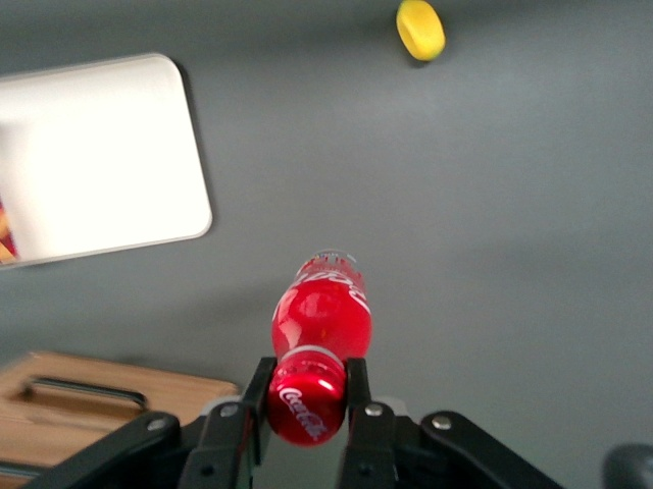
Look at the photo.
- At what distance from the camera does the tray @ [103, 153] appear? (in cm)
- 56.5 cm, roughly.
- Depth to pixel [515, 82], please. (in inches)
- It's 21.9 in away.
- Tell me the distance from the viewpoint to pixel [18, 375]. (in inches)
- About 23.0 in.
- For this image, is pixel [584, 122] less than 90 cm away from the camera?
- Yes.
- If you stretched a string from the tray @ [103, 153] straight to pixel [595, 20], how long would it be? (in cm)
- Best guess: 72.0 cm.
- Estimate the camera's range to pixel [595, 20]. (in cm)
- That's 54.2 cm.
